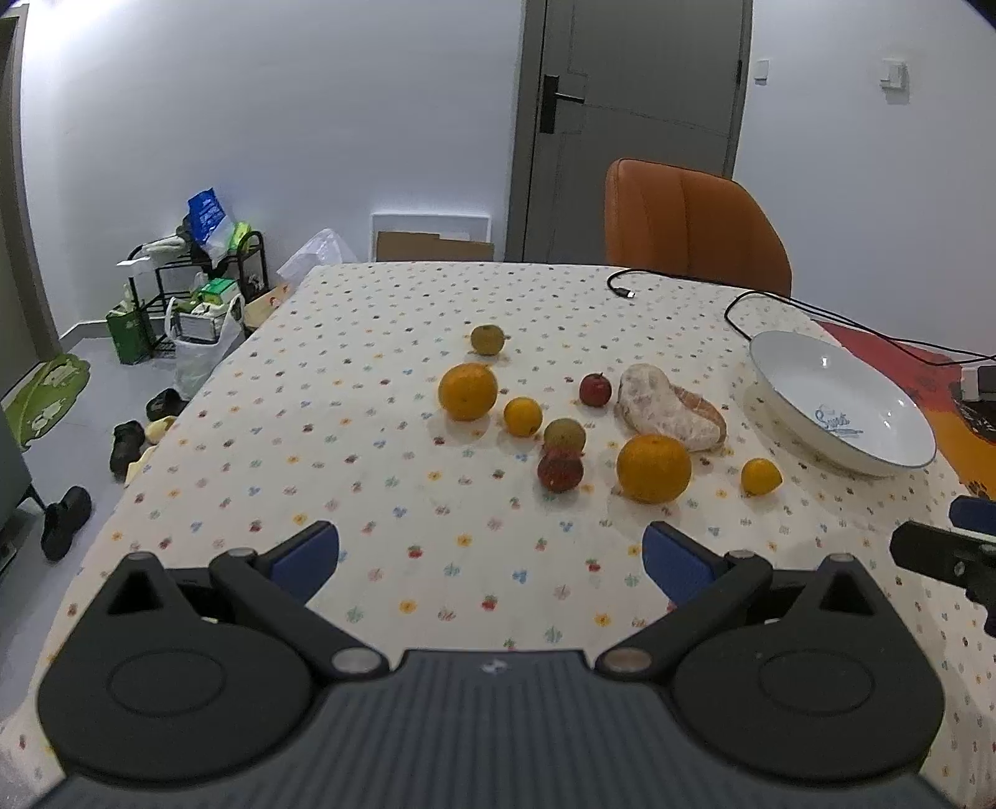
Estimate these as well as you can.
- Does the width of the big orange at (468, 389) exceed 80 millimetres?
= Nope.
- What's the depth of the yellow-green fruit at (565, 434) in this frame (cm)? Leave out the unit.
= 28
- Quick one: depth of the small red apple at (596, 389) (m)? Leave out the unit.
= 0.33
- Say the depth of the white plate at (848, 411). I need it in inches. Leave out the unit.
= 14
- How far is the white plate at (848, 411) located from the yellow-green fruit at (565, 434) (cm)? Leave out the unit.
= 31
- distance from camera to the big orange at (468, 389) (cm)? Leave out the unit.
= 30
